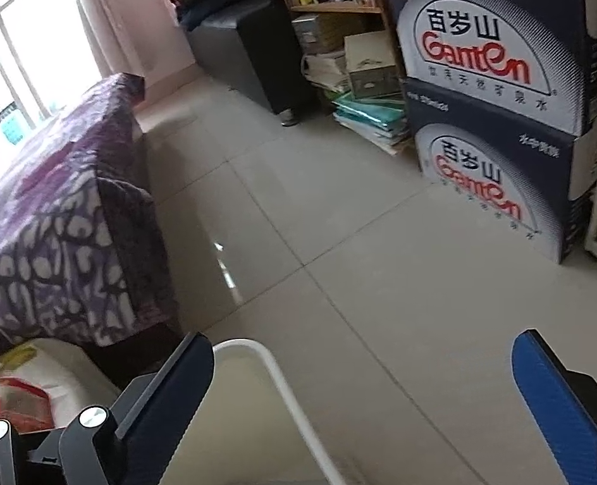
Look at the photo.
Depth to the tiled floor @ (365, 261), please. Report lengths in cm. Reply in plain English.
It's 70.3 cm away.
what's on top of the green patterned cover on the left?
The patterned cover on the left is purple and white, not green, and nothing is clearly sitting on it.
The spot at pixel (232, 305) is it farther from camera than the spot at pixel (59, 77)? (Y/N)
N.
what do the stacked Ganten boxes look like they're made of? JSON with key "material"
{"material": "cardboard"}
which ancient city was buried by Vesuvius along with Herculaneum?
Pompeii
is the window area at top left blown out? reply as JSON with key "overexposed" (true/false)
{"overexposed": true}
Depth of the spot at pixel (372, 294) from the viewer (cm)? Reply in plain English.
64.6 cm or so.
